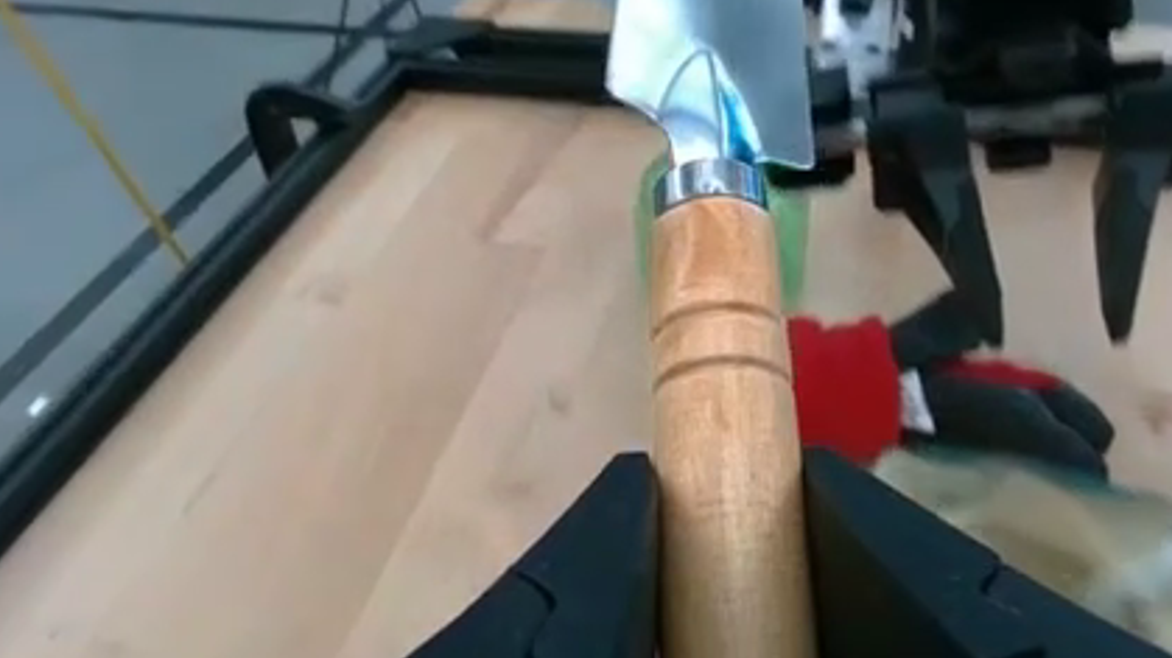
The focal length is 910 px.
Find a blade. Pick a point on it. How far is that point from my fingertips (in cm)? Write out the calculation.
Where the fingertips would meet: pixel (715, 484), depth ≈ 11.0 cm
Blade: pixel (706, 7), depth ≈ 13.3 cm
Forward = object depth − fingertip depth = 13.3 − 11.0 = 2.3 cm
Right of the fingertips ≈ 0.1 cm
Down from the fingertips ≈ -6.6 cm
Total distance = √(forward² + right² + down²) = √(2.3² + 0.1² + (-6.6)²) = 7.0 cm
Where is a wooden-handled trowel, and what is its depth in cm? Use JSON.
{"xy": [714, 233], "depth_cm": 11.2}
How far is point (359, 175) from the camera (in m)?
0.577
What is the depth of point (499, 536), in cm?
37.2
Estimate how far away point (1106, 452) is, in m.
0.358
